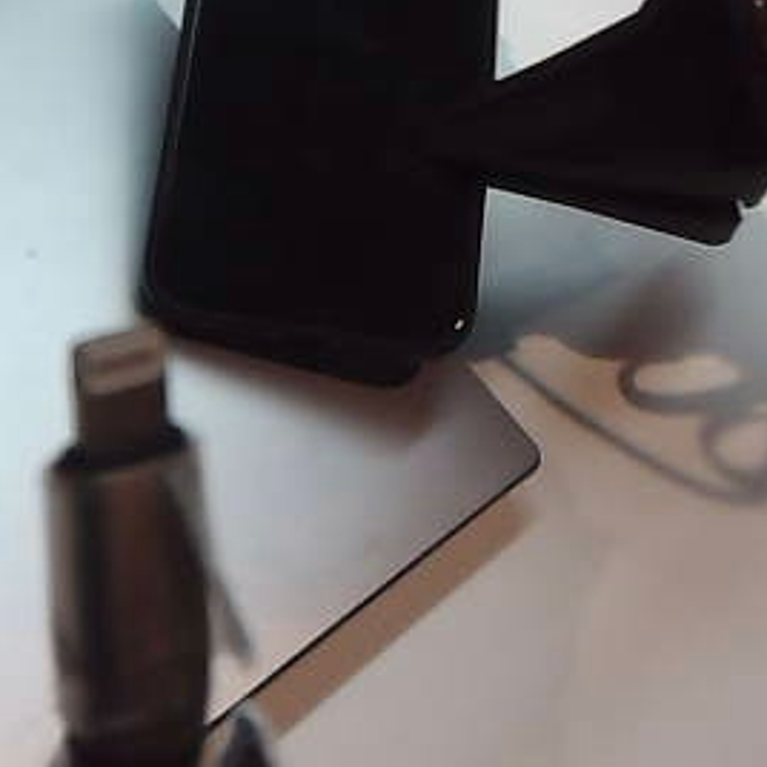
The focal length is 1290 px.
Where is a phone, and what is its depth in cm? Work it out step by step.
Position in the image: (330, 67)
Edge pixels: (175, 52), (472, 98)
Size in pixels = sqrt((472 - 175)^2 + (98 - 52)^2) = 301 px
True size: about 7.7 cm
Depth = focal length * true size / size in pixels = 1290 * 7.7 / 301 = 33.0 cm
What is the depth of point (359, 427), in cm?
31.2
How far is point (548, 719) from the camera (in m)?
0.306
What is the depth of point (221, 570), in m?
0.278
